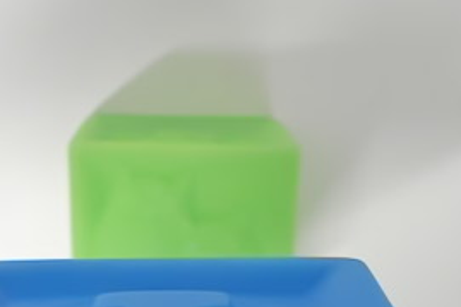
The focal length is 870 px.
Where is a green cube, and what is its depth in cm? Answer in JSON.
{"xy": [165, 186], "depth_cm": 20.5}
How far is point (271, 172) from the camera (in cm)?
20.4
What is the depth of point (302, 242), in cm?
26.1
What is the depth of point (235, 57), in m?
0.245
